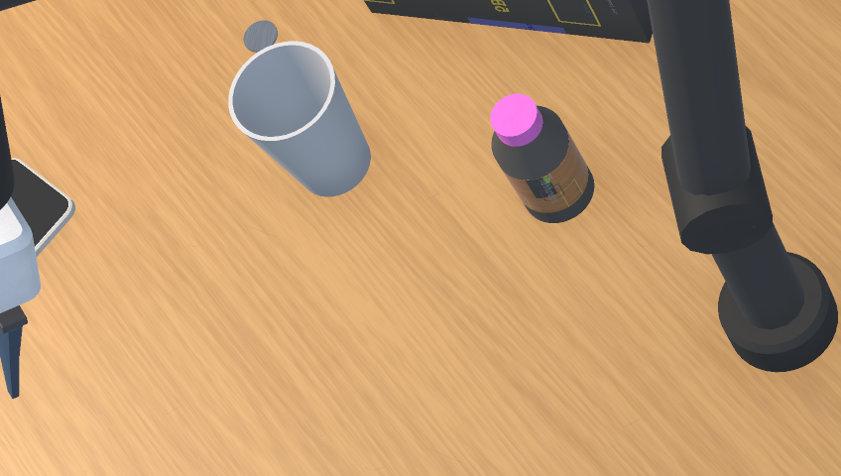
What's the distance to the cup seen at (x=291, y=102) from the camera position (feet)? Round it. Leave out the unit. 6
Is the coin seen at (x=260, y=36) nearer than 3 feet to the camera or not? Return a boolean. false
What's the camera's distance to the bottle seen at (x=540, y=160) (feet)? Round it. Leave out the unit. 5
